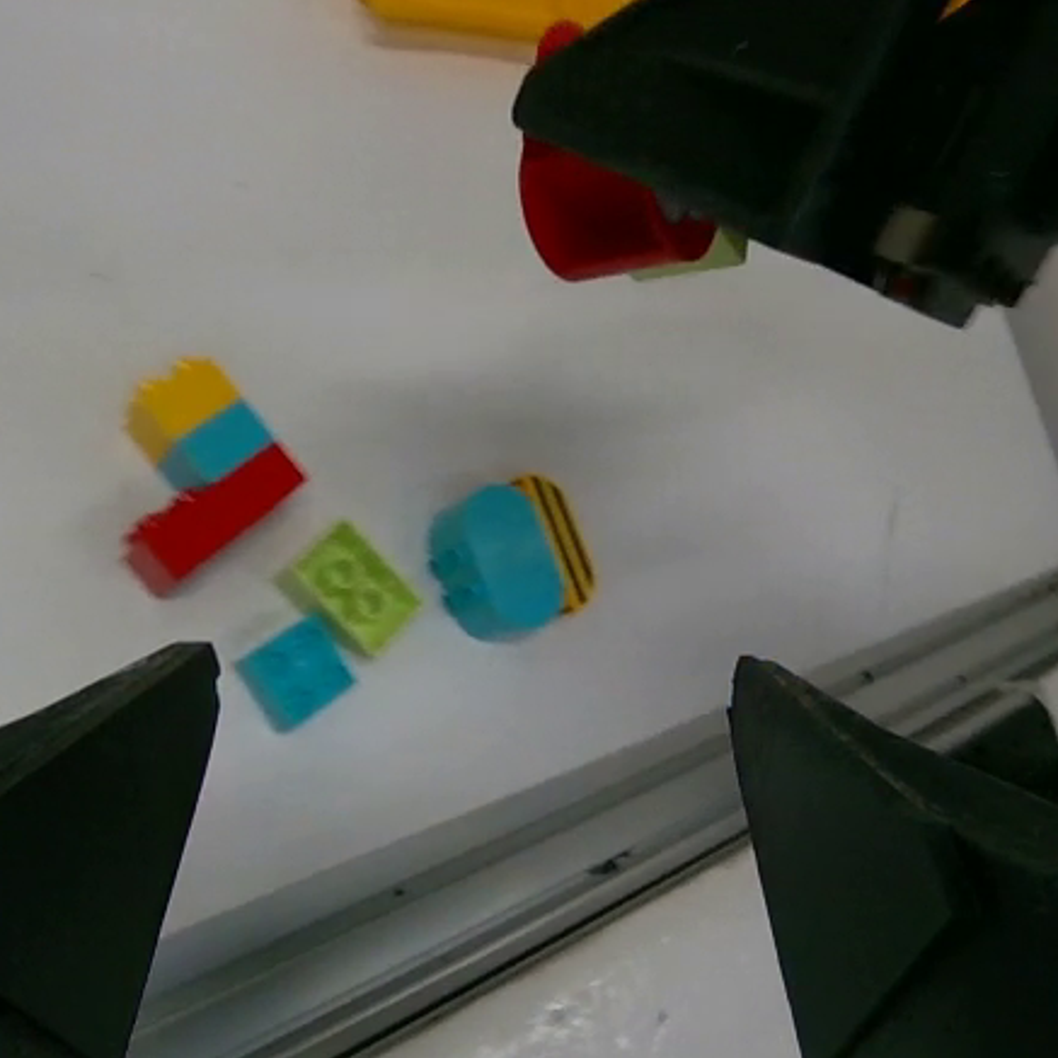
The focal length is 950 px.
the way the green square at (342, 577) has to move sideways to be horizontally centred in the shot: right.
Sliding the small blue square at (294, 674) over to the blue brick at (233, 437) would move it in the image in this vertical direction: up.
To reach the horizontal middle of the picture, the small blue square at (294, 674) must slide right.
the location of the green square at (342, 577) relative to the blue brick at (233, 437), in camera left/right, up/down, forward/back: 3.5cm right, 5.0cm down and 2.6cm forward
